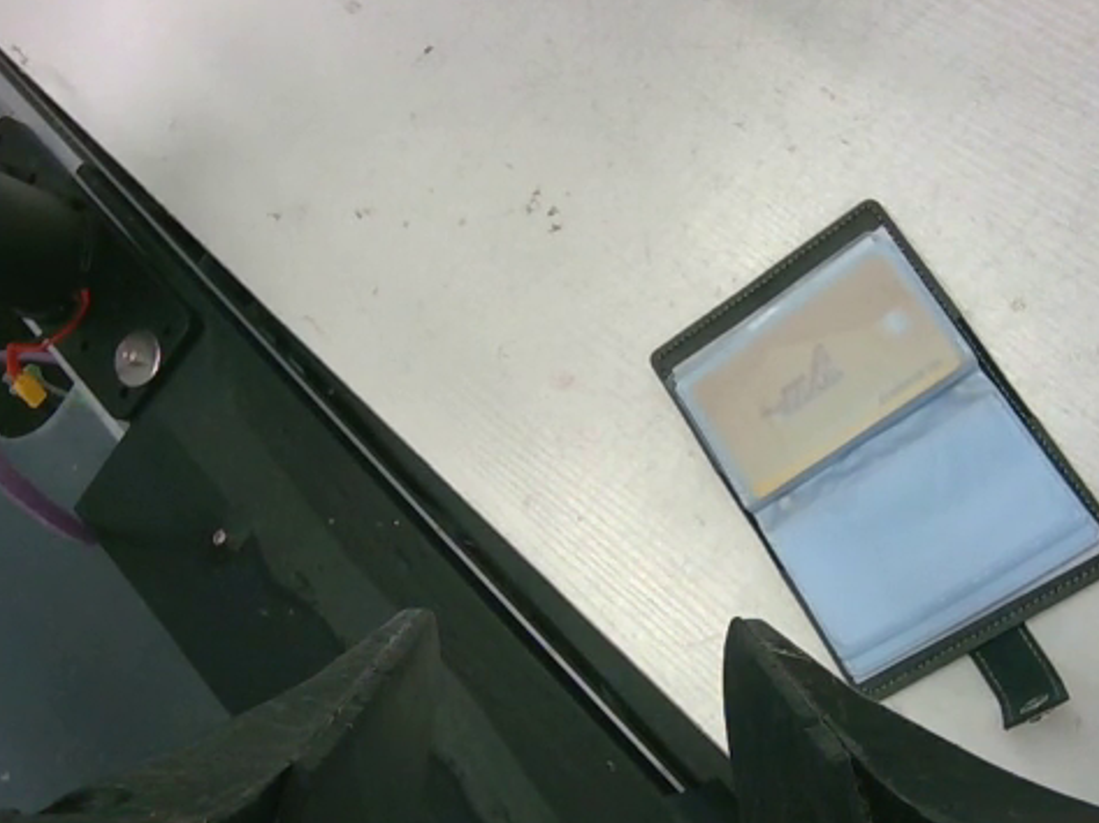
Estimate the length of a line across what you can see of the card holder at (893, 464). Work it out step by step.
True size ≈ 10.0 cm
Opposite edges: (787, 576), (1024, 409)
Size in the image = √((1024 − 787)² + (576 − 409)²) = 290 px
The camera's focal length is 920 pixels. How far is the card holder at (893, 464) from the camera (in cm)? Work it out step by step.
Distance = focal length × true size ÷ size in the image = 920 × 10.0 ÷ 290 = 31.7 cm
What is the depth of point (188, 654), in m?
0.442
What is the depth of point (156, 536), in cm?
45.5
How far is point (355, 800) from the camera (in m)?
0.096
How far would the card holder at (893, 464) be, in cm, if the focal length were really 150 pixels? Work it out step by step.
Distance = focal length × true size ÷ size in the image = 150 × 10.0 ÷ 290 = 5.2 cm
